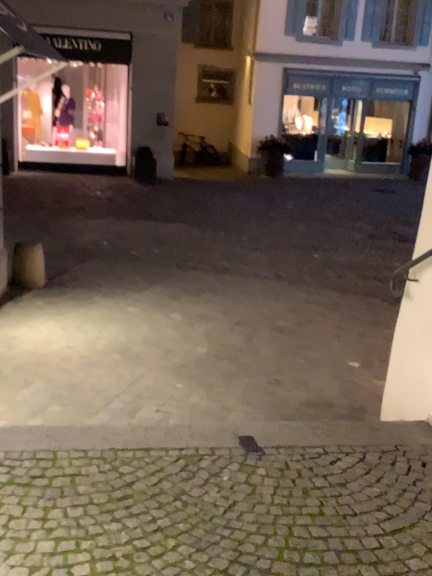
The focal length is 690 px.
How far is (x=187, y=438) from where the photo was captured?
301 centimetres

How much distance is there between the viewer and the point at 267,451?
2.94 meters

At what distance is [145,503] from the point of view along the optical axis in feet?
8.13

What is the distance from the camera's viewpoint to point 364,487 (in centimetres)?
267

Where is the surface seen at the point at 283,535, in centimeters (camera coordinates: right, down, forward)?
(22, 81, 231)

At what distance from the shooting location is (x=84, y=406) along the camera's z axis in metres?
4.16

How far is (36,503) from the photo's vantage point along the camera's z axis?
2426mm

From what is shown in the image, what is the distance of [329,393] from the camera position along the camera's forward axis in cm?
457

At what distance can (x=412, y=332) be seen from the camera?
147 inches

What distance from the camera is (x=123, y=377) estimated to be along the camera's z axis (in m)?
4.62
